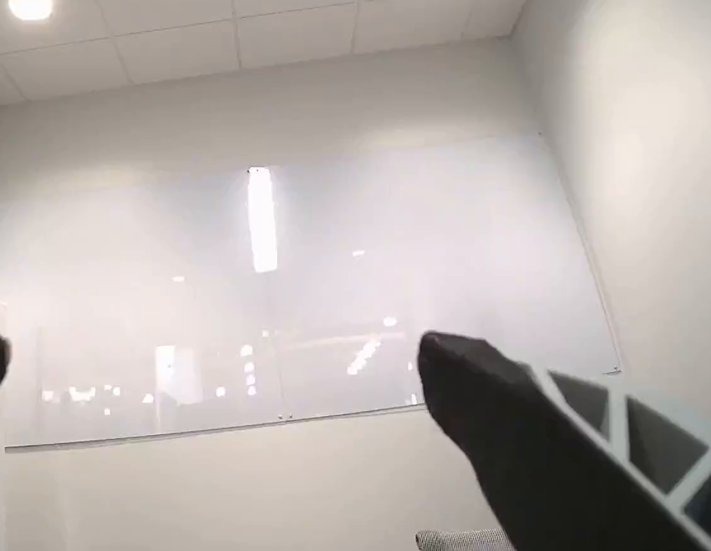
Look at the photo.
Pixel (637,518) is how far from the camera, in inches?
2.9 inches
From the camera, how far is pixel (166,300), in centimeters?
284.9 centimeters
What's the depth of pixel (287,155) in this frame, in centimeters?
312.2 centimeters
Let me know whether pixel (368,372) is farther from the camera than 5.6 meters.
Nope
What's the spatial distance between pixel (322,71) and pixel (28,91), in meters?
1.625 meters
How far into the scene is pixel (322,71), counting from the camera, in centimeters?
328.3 centimeters
